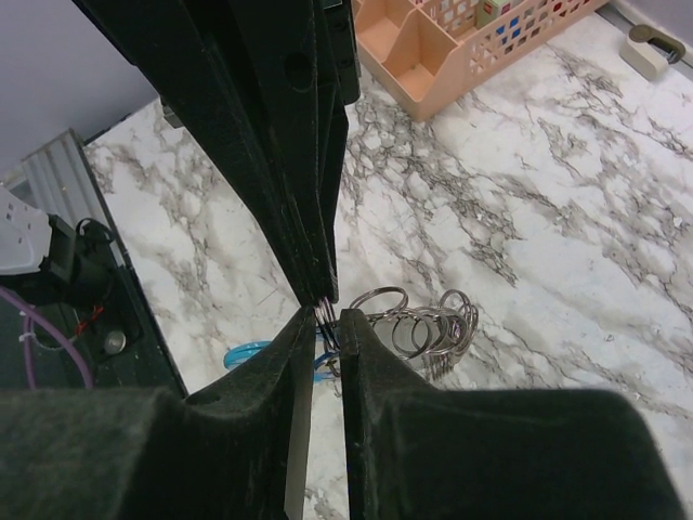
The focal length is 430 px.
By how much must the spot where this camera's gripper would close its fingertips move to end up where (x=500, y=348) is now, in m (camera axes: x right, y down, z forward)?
(0.167, 0.072, 0.297)

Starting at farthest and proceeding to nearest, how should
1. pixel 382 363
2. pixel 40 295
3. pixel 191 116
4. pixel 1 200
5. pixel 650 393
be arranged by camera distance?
pixel 40 295 > pixel 650 393 > pixel 1 200 > pixel 191 116 > pixel 382 363

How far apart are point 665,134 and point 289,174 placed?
1.779 feet

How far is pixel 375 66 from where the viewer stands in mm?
570

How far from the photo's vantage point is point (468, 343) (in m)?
0.449

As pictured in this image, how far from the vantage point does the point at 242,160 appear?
0.124 m

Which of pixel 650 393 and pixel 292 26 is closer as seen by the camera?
pixel 292 26

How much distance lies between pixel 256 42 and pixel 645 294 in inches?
18.77

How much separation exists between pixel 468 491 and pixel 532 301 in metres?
0.467

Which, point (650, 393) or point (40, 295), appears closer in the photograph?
point (650, 393)

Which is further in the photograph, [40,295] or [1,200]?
[40,295]

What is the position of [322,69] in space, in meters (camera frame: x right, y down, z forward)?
(-0.009, -0.064, 0.142)

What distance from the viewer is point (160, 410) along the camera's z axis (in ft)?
0.108

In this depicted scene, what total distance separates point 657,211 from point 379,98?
1.190ft

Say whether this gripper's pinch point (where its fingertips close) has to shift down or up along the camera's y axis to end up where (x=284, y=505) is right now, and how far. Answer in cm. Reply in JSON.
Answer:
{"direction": "down", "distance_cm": 2.5}

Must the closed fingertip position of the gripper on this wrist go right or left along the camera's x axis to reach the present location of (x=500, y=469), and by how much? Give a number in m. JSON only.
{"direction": "right", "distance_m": 0.018}

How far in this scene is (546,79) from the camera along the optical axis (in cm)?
54.3

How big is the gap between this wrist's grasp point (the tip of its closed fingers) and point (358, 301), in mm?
345

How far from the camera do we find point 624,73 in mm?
525

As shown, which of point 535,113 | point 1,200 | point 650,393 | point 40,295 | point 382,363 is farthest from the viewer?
point 535,113

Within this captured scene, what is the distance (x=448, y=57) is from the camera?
0.481 metres

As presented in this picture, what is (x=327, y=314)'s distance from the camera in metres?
0.150

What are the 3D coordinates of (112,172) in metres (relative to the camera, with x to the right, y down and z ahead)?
(-0.356, -0.134, 0.636)

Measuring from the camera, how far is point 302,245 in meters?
0.141

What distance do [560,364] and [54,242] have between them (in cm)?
54.6

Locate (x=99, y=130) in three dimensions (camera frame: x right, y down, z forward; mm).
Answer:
(-420, -221, 711)

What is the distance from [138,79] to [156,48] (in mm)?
689
